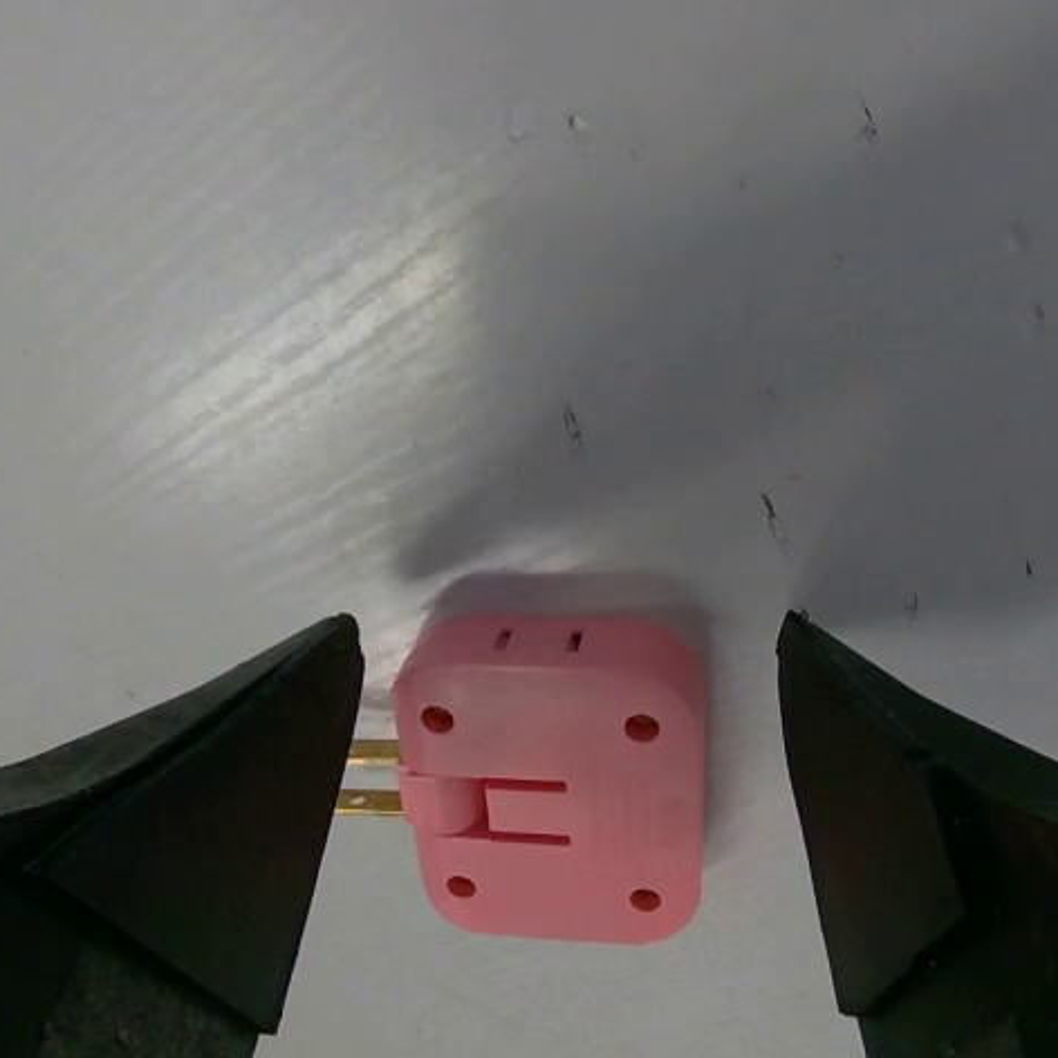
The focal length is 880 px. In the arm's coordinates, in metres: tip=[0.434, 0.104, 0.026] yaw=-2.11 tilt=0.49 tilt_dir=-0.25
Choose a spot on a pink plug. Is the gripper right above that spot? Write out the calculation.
Pink plug: pixel (559, 774)
Where the gripper would land: (564, 641)
Gap right in the picture ≈ 0.000 m
Gap up in the picture ≈ -0.025 m
Picture right, in the arm's axes = (cos(yaw), sin(yaw)) = (cos(-2.11), sin(-2.11)) = (-0.513, -0.858)
Picture up, in the arm's axes = (-sin(yaw), cos(yaw)) = (0.858, -0.513)
Move = gap right * picture right + gap up * picture up = 0.000 * (-0.513, -0.858) + (-0.025) * (0.858, -0.513) = (-0.021, 0.013) m
Goal = tip + move = (0.434, 0.104) + (-0.021, 0.013) = (0.413, 0.117) m
Length of the move = sqrt((-0.021)^2 + 0.013^2) = 0.025 m
Lined up (within 0.02 m)? 0.025 >= 0.02, so no
